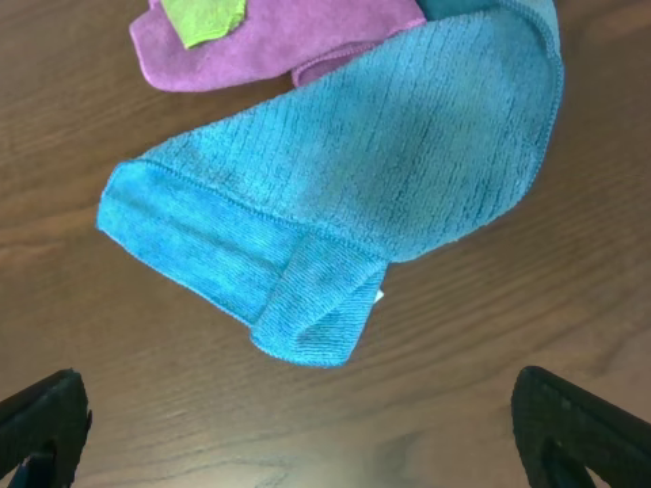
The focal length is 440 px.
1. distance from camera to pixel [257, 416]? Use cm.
Estimated at 25.8cm.
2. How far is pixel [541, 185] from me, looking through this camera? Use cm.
About 26.6cm from the camera.
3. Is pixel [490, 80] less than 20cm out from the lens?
no
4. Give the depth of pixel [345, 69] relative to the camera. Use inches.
It's 10.5in away.
